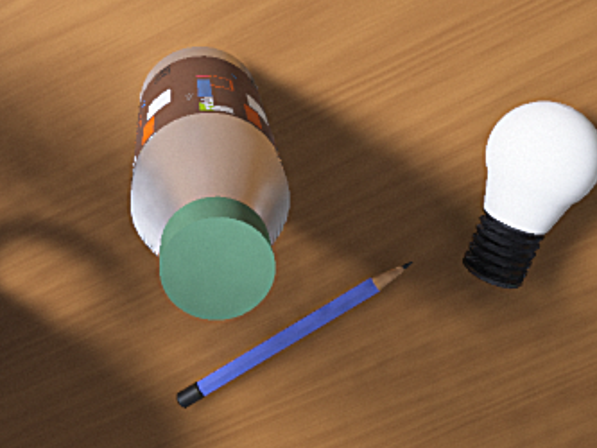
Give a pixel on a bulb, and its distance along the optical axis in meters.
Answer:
(531, 187), 0.349 meters

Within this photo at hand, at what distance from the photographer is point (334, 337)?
1.357 ft

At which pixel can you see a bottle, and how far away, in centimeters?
[208,183], 24.5 centimeters

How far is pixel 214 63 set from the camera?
0.326 meters

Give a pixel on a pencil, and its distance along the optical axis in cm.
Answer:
(287,337), 40.2 cm

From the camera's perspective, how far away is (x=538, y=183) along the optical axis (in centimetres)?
34.7

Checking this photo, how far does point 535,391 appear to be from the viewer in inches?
17.32

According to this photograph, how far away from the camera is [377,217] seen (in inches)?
15.37
